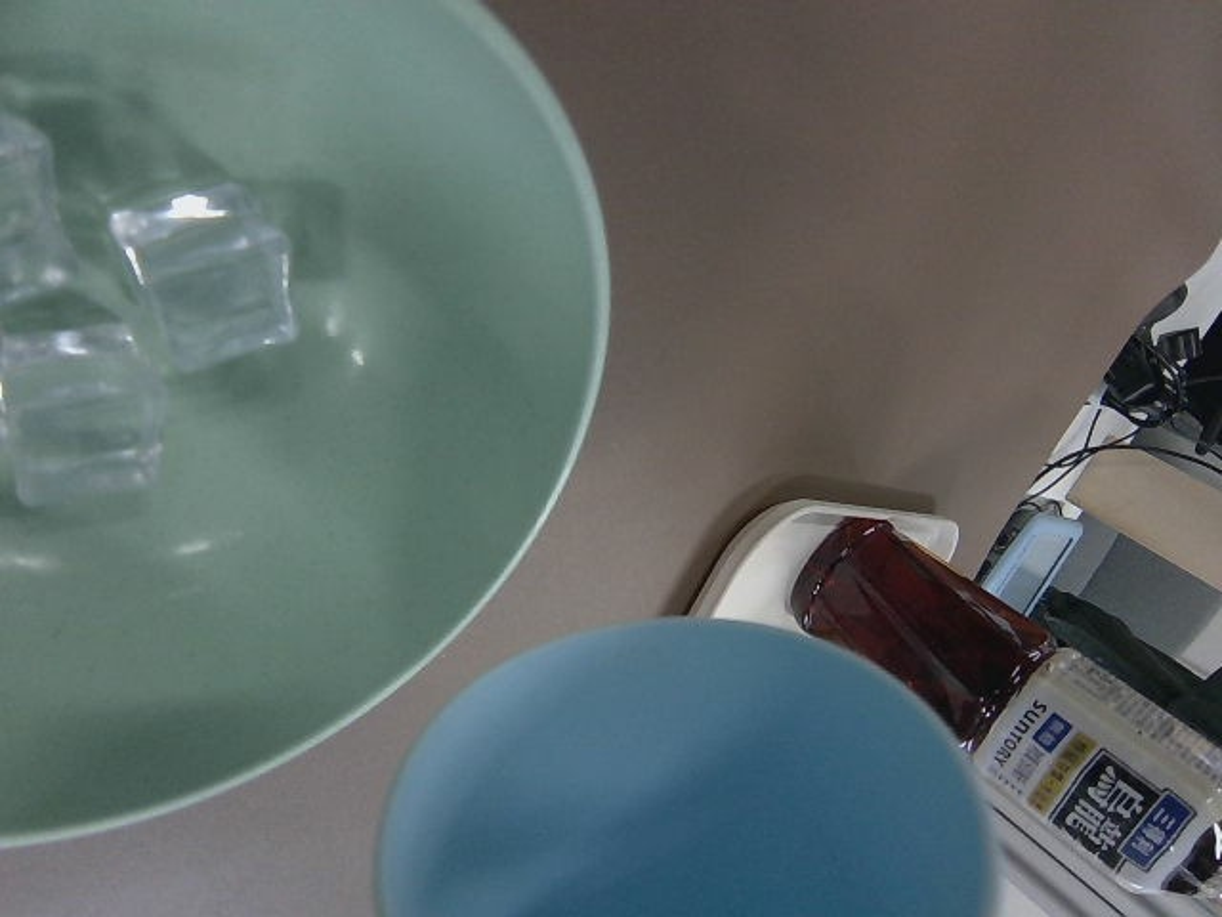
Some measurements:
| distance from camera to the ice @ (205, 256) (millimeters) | 161 |
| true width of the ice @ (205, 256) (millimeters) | 27 |
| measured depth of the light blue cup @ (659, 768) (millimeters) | 167 |
